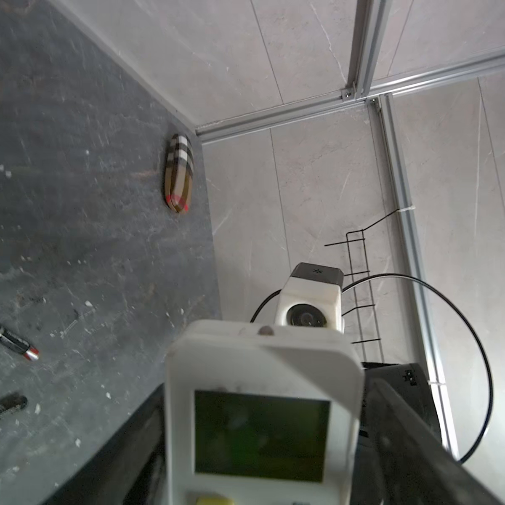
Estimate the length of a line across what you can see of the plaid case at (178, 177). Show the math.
Physical span ~ 14.6 cm
Edges: (177, 212), (181, 134)
Apparent span = sqrt((181 - 177)**2 + (212 - 134)**2) = 78 px
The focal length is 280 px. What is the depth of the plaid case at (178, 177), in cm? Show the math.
Distance = focal length * physical span / apparent span = 280 * 14.6 / 78 = 52.4 cm
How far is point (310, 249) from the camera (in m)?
0.73
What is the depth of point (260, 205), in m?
0.76
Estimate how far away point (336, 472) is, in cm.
7.5
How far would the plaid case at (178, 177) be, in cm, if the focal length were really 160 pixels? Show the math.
Distance = focal length * physical span / apparent span = 160 * 14.6 / 78 = 29.9 cm
